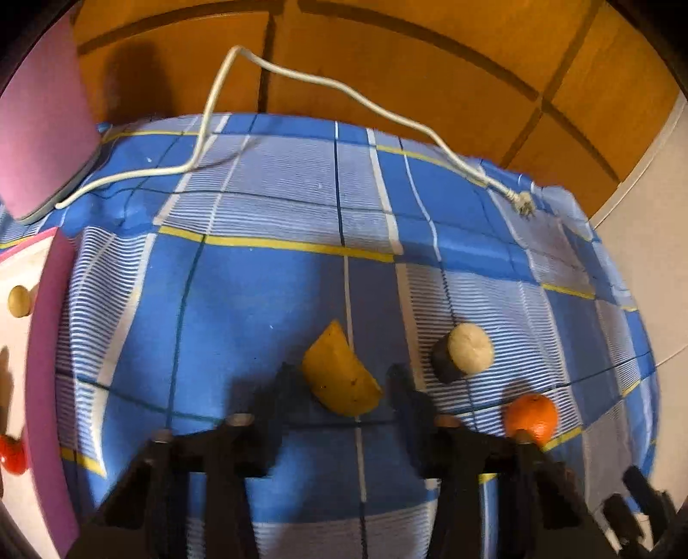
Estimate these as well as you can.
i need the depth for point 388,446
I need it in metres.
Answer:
0.121m
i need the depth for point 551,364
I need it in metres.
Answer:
0.174m
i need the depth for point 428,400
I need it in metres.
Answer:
0.092m
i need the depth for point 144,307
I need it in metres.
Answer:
0.117m
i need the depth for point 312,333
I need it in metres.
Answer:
0.142m
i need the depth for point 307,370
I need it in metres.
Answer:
0.118m
